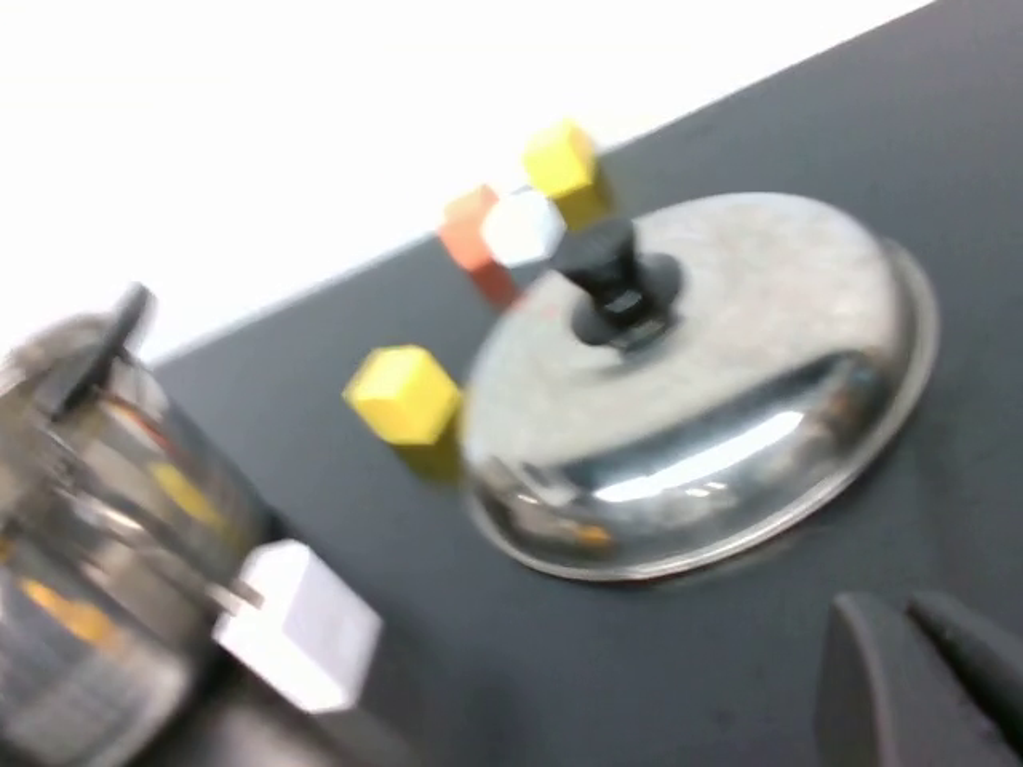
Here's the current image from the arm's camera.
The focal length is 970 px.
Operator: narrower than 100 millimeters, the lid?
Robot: no
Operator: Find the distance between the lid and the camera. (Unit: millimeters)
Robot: approx. 370 millimeters
